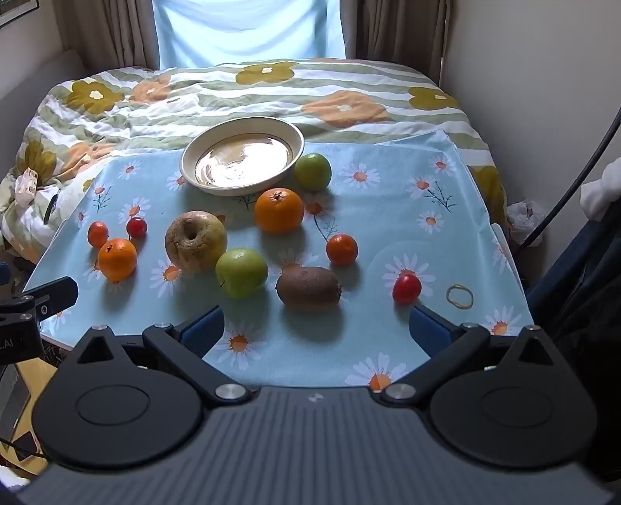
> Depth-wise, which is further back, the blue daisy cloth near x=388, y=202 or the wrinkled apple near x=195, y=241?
blue daisy cloth
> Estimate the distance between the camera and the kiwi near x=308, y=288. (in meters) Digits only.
0.286
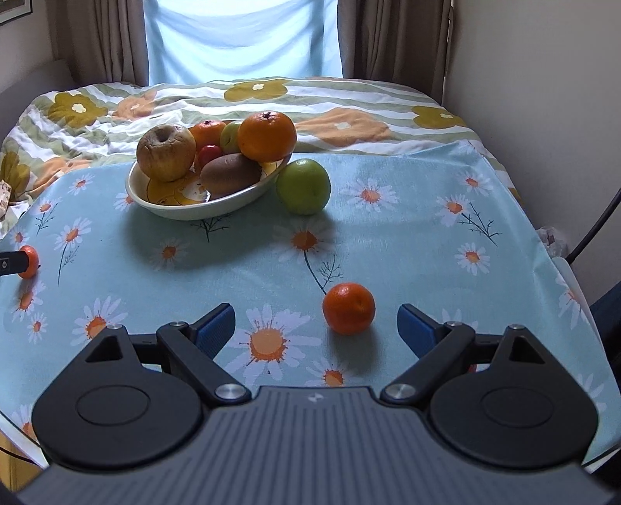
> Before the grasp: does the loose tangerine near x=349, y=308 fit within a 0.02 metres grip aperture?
no
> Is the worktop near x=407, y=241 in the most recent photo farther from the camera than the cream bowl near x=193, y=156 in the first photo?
no
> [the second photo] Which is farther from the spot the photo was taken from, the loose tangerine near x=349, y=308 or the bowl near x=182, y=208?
bowl
